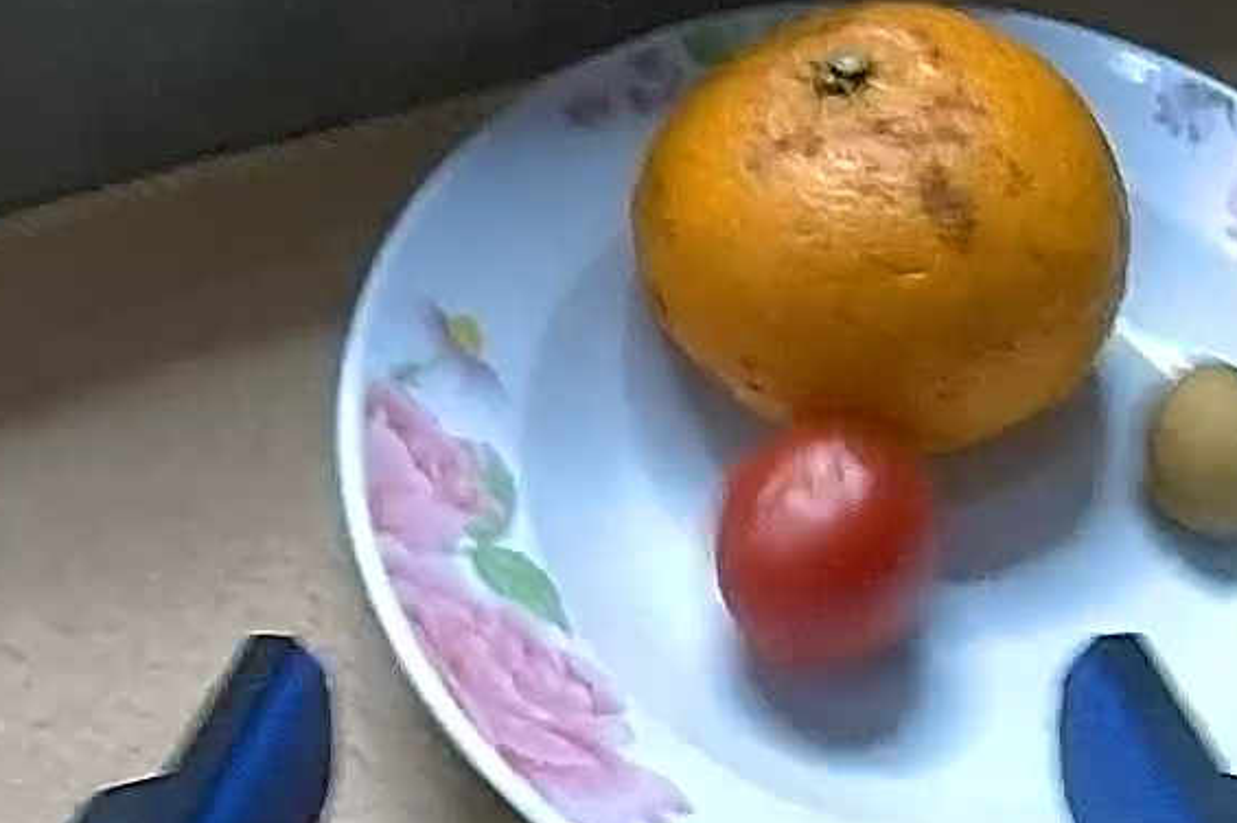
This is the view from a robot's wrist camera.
Which way, left or right, is the wrong direction to pan the camera to centre the large orange near (887, 202)?
left
If both sat the same distance from one lamp, which of the large orange near (887, 202) or the red tomato near (826, 517) would cast the larger shadow?
the large orange
Is it true that the red tomato near (826, 517) is anywhere but the right half of the image?
no
Using clock directions with 12 straight ahead, is the red tomato near (826, 517) nearer 3 o'clock or 9 o'clock for someone in front of the camera facing it?
9 o'clock
If the camera can't move and both are equally far away, which of the red tomato near (826, 517) or the large orange near (887, 202) would need a more wide-angle setting to fill the picture?
the large orange
